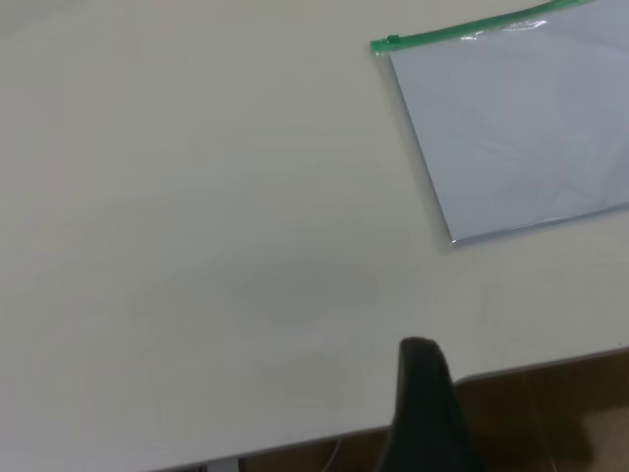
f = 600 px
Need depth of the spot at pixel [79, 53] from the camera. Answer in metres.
~0.619 m
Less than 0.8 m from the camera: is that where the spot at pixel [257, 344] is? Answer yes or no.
yes
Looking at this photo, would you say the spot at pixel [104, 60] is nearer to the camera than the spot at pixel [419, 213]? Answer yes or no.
no
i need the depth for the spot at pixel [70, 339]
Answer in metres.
~0.490 m
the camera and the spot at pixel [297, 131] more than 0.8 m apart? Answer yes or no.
no
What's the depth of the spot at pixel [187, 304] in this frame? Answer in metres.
~0.499 m
